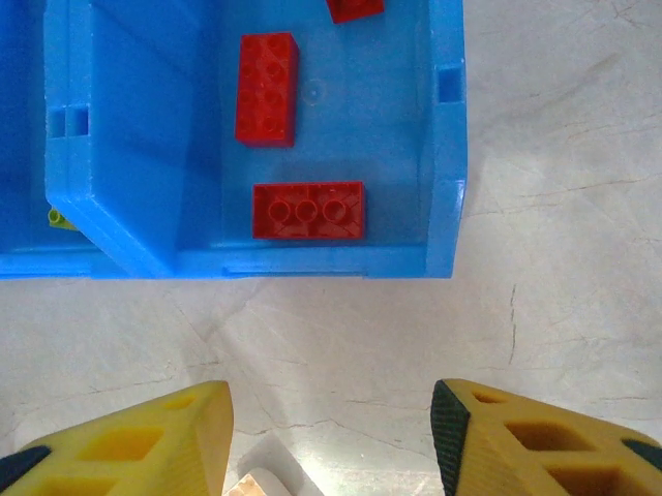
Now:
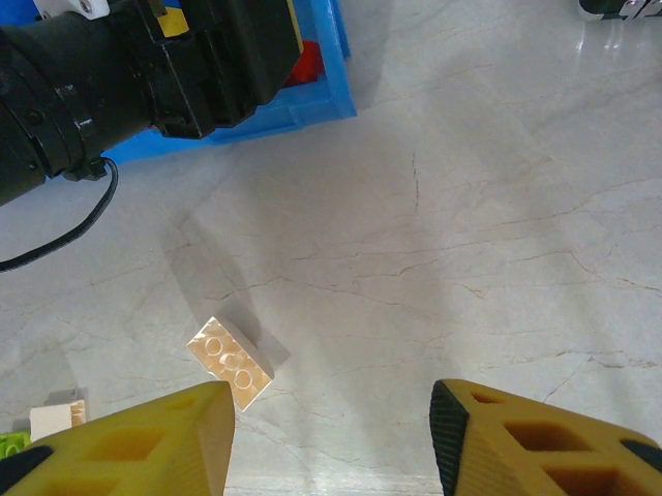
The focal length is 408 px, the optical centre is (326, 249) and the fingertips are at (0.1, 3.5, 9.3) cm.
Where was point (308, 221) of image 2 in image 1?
[370, 357]
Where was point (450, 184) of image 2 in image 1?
[558, 336]
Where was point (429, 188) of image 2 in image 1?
[530, 337]
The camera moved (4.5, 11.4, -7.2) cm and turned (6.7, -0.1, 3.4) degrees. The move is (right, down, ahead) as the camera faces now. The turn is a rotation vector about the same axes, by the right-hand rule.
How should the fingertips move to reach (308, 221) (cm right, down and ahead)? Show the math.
In image 1: (370, 357)
Lens distortion: small
Corrected for the turn = (370, 357) rotated by (-6.7, 0.1, -3.4) degrees = (380, 407)
Shift in y = 407 − 221 = 186 px
Pixels from centre = 407 − 249 = 158 px
Depth = (focal length × move down − pixels from centre × move ahead) ÷ shift = (408 × 11.4 − 158 × (-7.2)) ÷ 186 = (4651.2 − (-1137.6)) ÷ 186 = 5788.8 ÷ 186 = 31.1 cm
Right of the camera = (x − centre x) × depth ÷ focal length = (308 − 326) × 31.1 ÷ 408 = -1.4 cm
Down from the camera = (y − centre y) × depth ÷ focal length = (221 − 249) × 31.1 ÷ 408 = -2.1 cm
Offset = (right, down, depth) − fingertips = (-1.4, -2.1, 31.1) − (0.1, 3.5, 9.3) = (-1.5, -5.6, 21.8) cm
Would the fingertips close on that exact spot? no
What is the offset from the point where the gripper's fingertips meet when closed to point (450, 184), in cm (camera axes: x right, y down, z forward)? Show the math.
In image 1: (558, 336)
Lens distortion: small
Corrected for the turn = (558, 336) rotated by (-6.7, 0.1, -3.4) degrees = (572, 373)
Shift in y = 373 − 184 = 189 px
Pixels from centre = 373 − 249 = 124 px
Depth = (focal length × move down − pixels from centre × move ahead) ÷ shift = (408 × 11.4 − 124 × (-7.2)) ÷ 189 = (4651.2 − (-892.8)) ÷ 189 = 5544 ÷ 189 = 29.3 cm
Right of the camera = (x − centre x) × depth ÷ focal length = (450 − 326) × 29.3 ÷ 408 = 8.9 cm
Down from the camera = (y − centre y) × depth ÷ focal length = (184 − 249) × 29.3 ÷ 408 = -4.7 cm
Offset = (right, down, depth) − fingertips = (8.9, -4.7, 29.3) − (0.1, 3.5, 9.3) = (8.8, -8.2, 20.0) cm
Would the fingertips close on that exact spot? no
